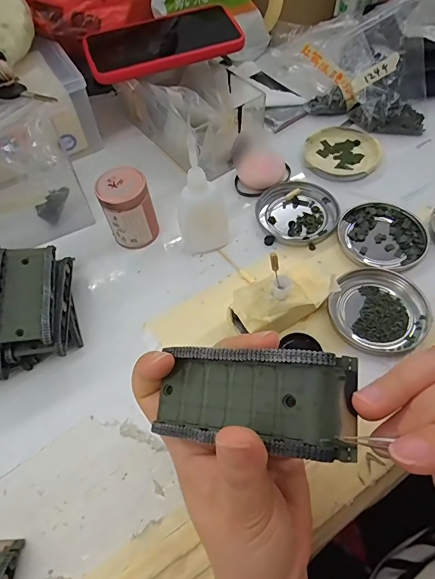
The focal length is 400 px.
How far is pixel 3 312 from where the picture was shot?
30.3 cm

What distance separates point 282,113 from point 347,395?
0.40 m

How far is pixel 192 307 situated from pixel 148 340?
48 mm

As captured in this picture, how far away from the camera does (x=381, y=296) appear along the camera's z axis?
339 millimetres

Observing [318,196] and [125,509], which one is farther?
[318,196]

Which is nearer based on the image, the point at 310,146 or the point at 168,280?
the point at 168,280

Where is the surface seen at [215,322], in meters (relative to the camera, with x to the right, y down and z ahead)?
(-0.002, 0.028, 0.337)

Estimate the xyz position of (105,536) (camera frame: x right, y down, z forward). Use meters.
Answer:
(-0.072, 0.160, 0.257)

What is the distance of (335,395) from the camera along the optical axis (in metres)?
0.17

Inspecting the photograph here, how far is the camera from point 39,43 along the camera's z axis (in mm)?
443

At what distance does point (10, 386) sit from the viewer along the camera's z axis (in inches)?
12.54

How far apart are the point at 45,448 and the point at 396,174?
414mm

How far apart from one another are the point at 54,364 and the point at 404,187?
0.38 m

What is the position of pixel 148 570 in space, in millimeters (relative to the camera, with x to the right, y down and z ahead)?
(-42, 171, 242)

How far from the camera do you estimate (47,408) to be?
1.007ft

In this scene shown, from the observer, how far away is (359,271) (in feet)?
1.15

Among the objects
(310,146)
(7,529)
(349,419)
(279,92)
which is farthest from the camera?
(279,92)

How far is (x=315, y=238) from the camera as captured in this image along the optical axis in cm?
37.7

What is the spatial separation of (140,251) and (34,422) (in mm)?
173

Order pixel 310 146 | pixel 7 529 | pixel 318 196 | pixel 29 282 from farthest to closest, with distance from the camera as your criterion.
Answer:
pixel 310 146, pixel 318 196, pixel 29 282, pixel 7 529

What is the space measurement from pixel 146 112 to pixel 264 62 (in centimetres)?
22.3

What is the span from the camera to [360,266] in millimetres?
356
